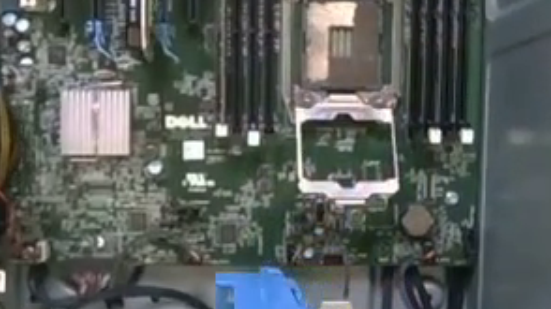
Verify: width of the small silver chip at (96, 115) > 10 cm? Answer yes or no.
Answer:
no
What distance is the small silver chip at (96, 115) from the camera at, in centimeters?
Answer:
approximately 47 cm
